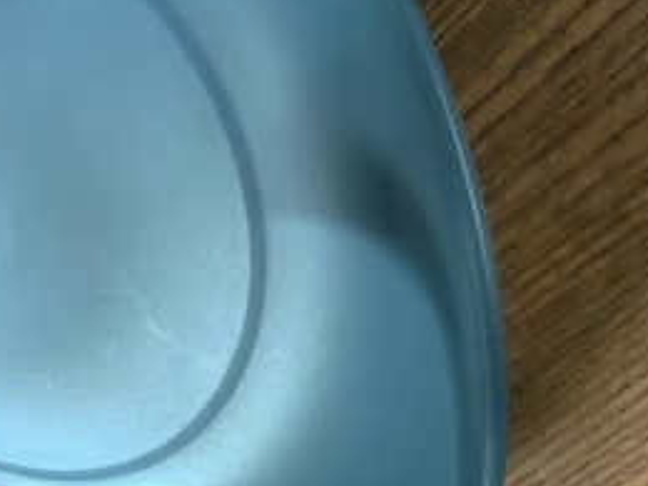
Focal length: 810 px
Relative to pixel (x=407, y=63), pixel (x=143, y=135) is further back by 21mm.
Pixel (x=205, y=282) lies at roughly 141mm from the camera.
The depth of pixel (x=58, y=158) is 141mm.
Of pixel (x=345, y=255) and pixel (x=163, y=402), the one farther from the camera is pixel (x=163, y=402).
